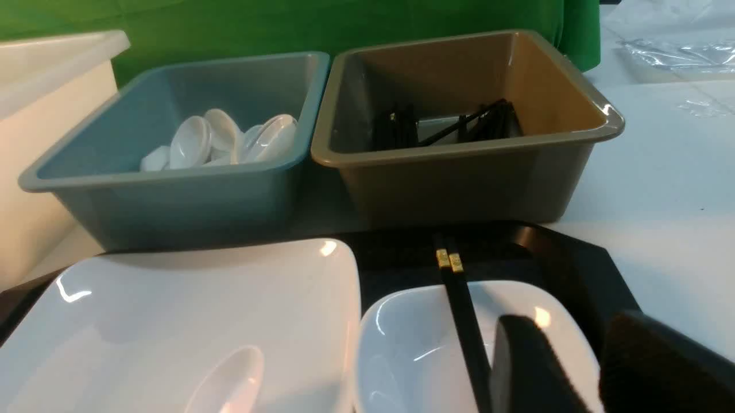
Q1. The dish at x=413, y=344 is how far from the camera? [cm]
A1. About 31.0 centimeters.

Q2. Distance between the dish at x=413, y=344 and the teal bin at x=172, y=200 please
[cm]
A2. My estimate is 22.3 centimeters.

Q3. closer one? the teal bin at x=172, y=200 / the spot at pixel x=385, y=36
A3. Pretty sure it's the teal bin at x=172, y=200.

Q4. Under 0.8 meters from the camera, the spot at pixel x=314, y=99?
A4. Yep

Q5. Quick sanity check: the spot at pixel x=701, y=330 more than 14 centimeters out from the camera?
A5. Yep

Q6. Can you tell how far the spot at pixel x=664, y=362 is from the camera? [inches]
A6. Approximately 3.5 inches.

